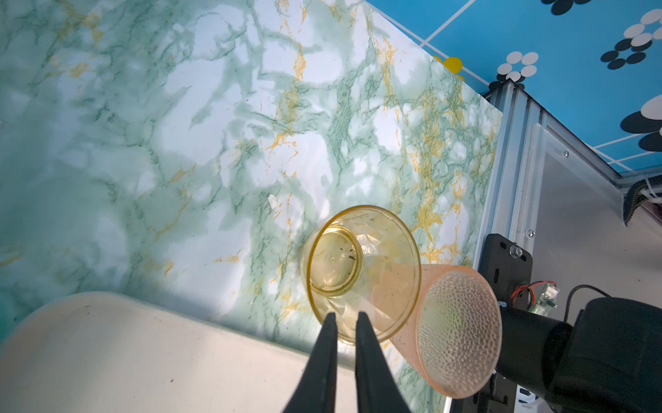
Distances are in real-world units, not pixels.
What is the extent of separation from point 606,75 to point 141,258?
0.521 m

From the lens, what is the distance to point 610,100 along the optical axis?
316mm

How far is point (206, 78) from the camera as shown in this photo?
194mm

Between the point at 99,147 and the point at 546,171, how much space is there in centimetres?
49.0

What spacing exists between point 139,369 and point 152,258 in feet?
0.211

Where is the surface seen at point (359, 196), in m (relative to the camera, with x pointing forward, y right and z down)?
(0.225, 0.014, 0.005)

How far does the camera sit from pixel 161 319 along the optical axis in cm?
15.4

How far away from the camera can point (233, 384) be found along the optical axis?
16.4 centimetres

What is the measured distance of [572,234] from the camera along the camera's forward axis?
33.1 centimetres

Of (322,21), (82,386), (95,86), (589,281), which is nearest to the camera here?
(82,386)

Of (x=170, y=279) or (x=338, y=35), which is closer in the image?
(x=170, y=279)

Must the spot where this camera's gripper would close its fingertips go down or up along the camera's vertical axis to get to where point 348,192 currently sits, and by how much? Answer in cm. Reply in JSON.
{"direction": "up", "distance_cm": 5.0}

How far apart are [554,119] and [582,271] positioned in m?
0.217

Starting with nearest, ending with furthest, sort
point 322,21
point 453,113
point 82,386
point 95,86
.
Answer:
point 82,386
point 95,86
point 322,21
point 453,113

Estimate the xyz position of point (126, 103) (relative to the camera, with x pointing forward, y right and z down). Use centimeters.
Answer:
(17.1, -16.2, -6.1)

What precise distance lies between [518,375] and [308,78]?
0.309 meters

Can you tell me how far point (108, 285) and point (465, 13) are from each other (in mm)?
431

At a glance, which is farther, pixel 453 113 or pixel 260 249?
pixel 453 113

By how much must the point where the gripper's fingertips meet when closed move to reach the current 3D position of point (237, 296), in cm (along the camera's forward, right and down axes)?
(8.2, -8.2, 2.4)

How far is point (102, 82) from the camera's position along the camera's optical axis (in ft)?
0.551

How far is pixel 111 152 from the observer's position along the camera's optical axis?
0.163m

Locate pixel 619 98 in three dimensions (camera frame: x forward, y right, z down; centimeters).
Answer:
(30.9, 36.5, -11.6)

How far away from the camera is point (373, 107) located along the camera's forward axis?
24.8 centimetres

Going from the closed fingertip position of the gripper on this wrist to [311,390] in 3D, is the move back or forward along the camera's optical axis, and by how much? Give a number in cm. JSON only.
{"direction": "back", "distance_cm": 3.6}

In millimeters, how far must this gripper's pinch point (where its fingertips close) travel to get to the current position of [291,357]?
116

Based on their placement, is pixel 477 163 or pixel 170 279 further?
pixel 477 163

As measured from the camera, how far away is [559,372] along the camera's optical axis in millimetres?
162
